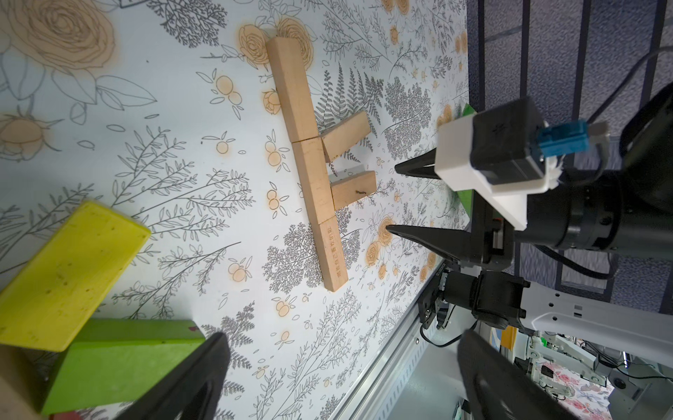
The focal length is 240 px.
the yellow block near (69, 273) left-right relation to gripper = left
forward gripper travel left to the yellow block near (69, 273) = 19 millimeters
